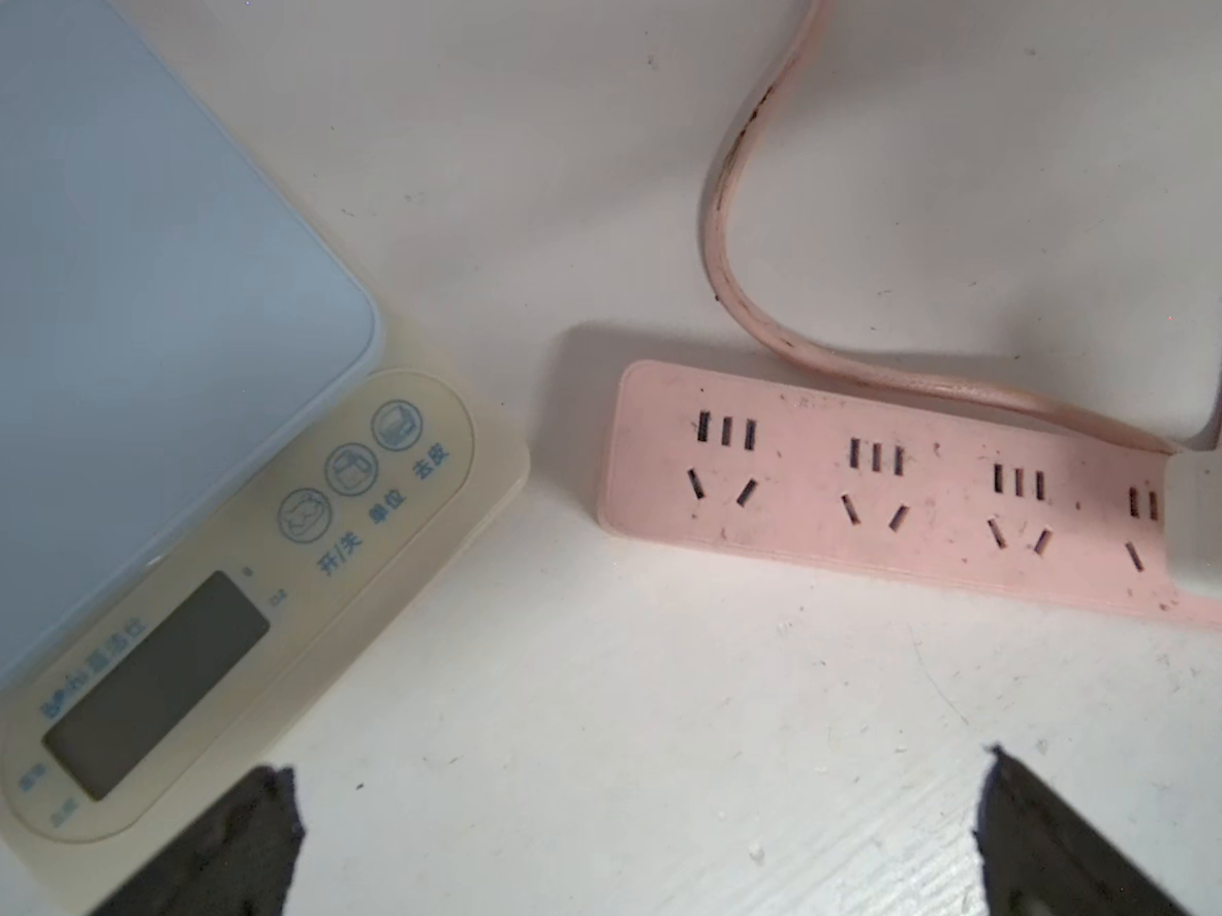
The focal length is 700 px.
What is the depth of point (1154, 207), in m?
0.257
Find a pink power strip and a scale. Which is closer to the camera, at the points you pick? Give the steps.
Pink power strip: at (754, 469), depth ≈ 18.3 cm
Scale: at (72, 438), depth ≈ 15.4 cm
Compare the depths: 15.4 < 18.3
Closer to the camera: scale
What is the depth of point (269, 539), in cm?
16.7
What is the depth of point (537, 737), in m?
0.186
